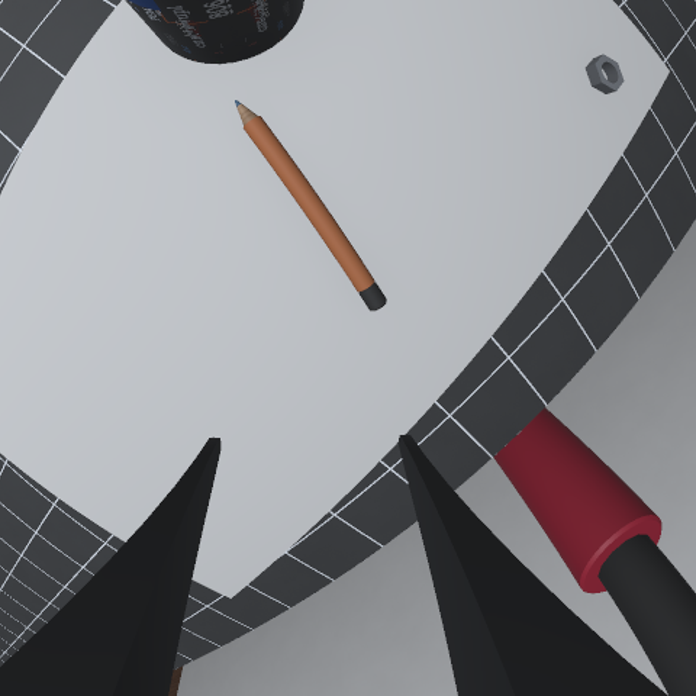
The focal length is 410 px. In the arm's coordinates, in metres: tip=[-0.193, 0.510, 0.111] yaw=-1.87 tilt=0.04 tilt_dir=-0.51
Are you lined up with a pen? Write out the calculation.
Pen: at (312, 208)
Going straight down, the gripper lands at: (307, 376)
Offset right in the image ≈ 0.003 m
Offset up in the image ≈ 0.082 m
Image right, in the arm's axes = (cos(yaw), sin(yaw)) = (cos(-1.87), sin(-1.87)) = (-0.295, -0.956)
Image up, in the arm's axes = (-sin(yaw), cos(yaw)) = (0.956, -0.295)
Move = offset right × image right + offset up × image up = 0.003 × (-0.295, -0.956) + 0.082 × (0.956, -0.295) = (0.078, -0.027) m
New position = tip + move = (-0.193, 0.510) + (0.078, -0.027) = (-0.115, 0.483) m
Distance to move = √(0.078² + (-0.027)²) = 0.083 m
Lined up (within 0.02 m)? 0.083 ≥ 0.02, so no
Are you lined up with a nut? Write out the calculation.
Nut: at (609, 71)
Going straight down, the gripper lands at: (307, 376)
Offset right in the image ≈ 0.173 m
Offset up in the image ≈ 0.174 m
Image right, in the arm's axes = (cos(yaw), sin(yaw)) = (cos(-1.87), sin(-1.87)) = (-0.295, -0.956)
Image up, in the arm's axes = (-sin(yaw), cos(yaw)) = (0.956, -0.295)
Move = offset right × image right + offset up × image up = 0.173 × (-0.295, -0.956) + 0.174 × (0.956, -0.295) = (0.115, -0.217) m
New position = tip + move = (-0.193, 0.510) + (0.115, -0.217) = (-0.078, 0.293) m
Distance to move = √(0.115² + (-0.217)²) = 0.246 m
Lined up (within 0.02 m)? 0.246 ≥ 0.02, so no
